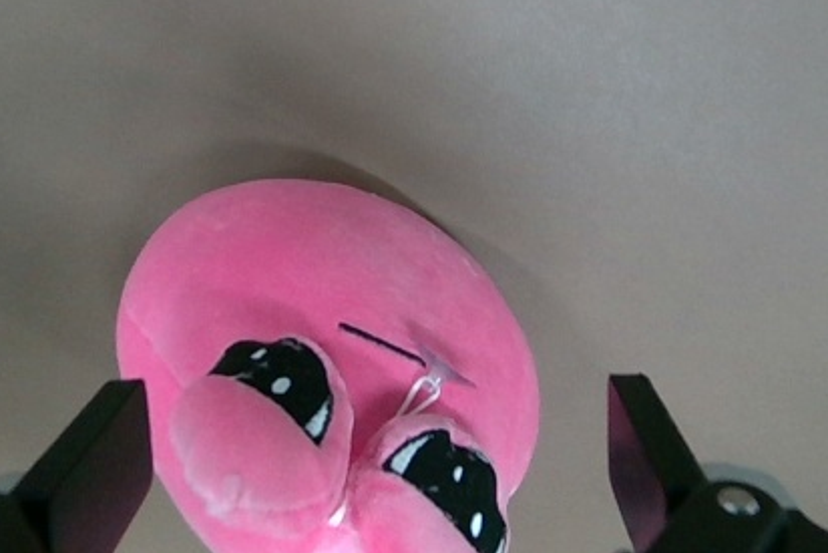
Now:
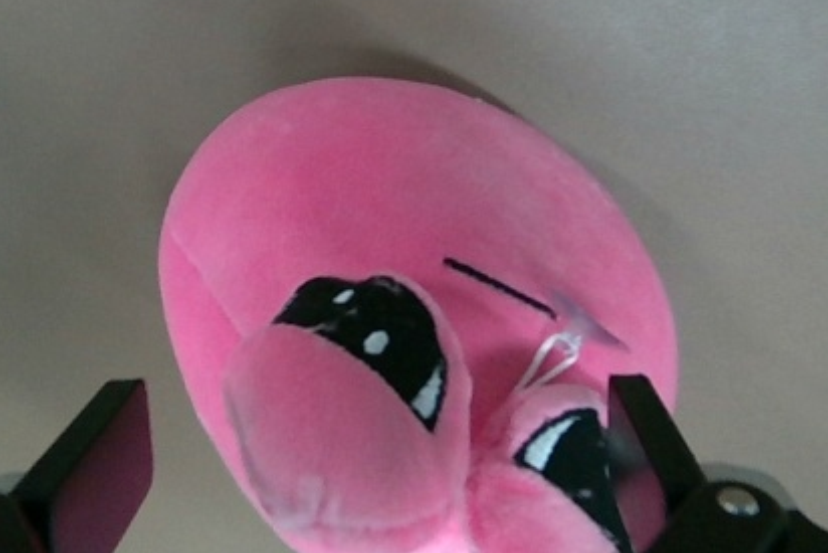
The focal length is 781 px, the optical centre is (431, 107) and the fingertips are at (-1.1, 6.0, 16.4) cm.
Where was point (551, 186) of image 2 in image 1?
[428, 263]
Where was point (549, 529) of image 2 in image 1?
[405, 514]
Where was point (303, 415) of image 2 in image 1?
[227, 436]
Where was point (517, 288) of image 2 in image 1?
[395, 343]
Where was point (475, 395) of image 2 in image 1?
[356, 422]
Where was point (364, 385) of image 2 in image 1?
[271, 415]
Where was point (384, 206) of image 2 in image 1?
[293, 284]
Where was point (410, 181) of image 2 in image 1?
[314, 265]
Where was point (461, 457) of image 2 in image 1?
[340, 464]
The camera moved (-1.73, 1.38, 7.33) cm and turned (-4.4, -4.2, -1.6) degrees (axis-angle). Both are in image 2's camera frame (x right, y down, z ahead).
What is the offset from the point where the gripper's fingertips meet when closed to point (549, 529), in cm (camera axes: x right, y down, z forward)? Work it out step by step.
Same point in image 1: (405, 514)
Lens distortion: small
With the camera's turn undone = (405, 514) rotated by (4.4, 4.2, 1.6) degrees = (452, 440)
Shift in x = 452 - 549 = -97 px
Pixels from centre = 452 - 431 = 21 px
Depth = (focal length * move right - pixels from centre * move ahead) / shift = (781 * (-1.73) - 21 * 7.33) / (-97) = (-1351.13 - 153.93) / (-97) = -1505.06 / (-97) = 15.5 cm
Right of the camera = (x - centre x) * depth / focal length = (549 - 431) * 15.5 / 781 = 2.3 cm
Down from the camera = (y - centre y) * depth / focal length = (529 - 107) * 15.5 / 781 = 8.4 cm
Offset = (right, down, depth) - fingertips = (2.3, 8.4, 15.5) - (-1.1, 6.0, 16.4) = (3.4, 2.4, -0.9) cm
Between the fingers? no
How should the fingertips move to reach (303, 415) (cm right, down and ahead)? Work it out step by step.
Same point in image 1: (227, 436)
Lens distortion: small
With the camera's turn undone = (227, 436) rotated by (4.4, 4.2, 1.6) degrees = (284, 358)
Shift in y = 358 - 415 = -57 px
Pixels from centre = 358 - 107 = 251 px
Depth = (focal length * move down - pixels from centre * move ahead) / shift = (781 * 1.38 - 251 * 7.33) / (-57) = (1077.78 - 1839.83) / (-57) = -762.05 / (-57) = 13.4 cm
Right of the camera = (x - centre x) * depth / focal length = (303 - 431) * 13.4 / 781 = -2.2 cm
Down from the camera = (y - centre y) * depth / focal length = (415 - 107) * 13.4 / 781 = 5.3 cm
Offset = (right, down, depth) - fingertips = (-2.2, 5.3, 13.4) - (-1.1, 6.0, 16.4) = (-1.1, -0.7, -3.0) cm
Between the fingers? maybe
